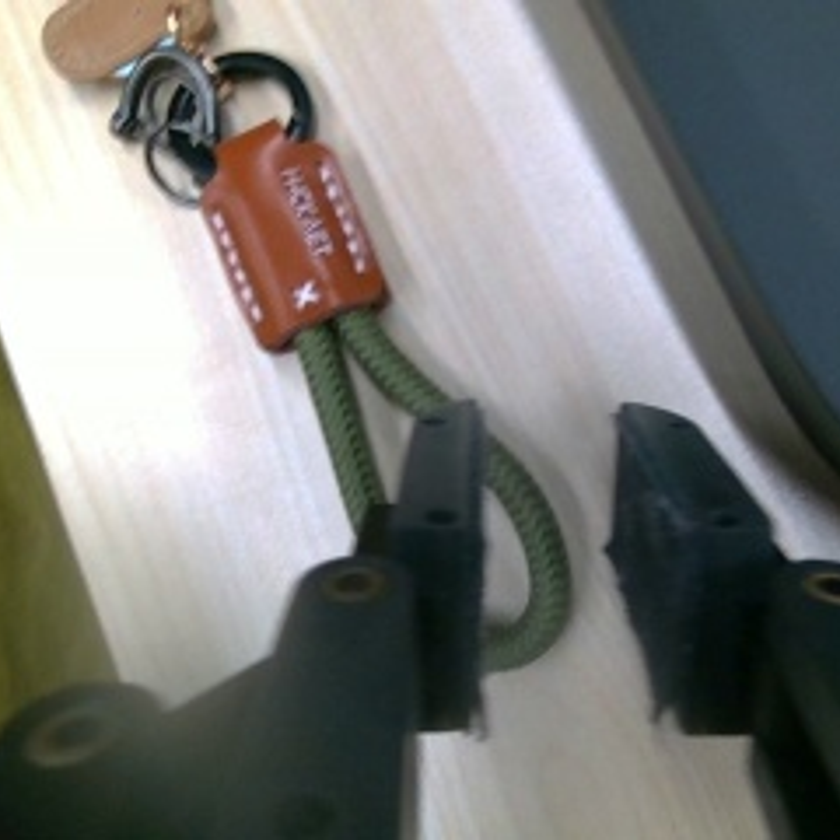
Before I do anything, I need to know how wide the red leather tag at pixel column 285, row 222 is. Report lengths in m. approximately 0.026 metres
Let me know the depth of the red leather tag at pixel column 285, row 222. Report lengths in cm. approximately 13.2 centimetres
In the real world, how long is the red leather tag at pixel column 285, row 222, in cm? approximately 3.7 centimetres
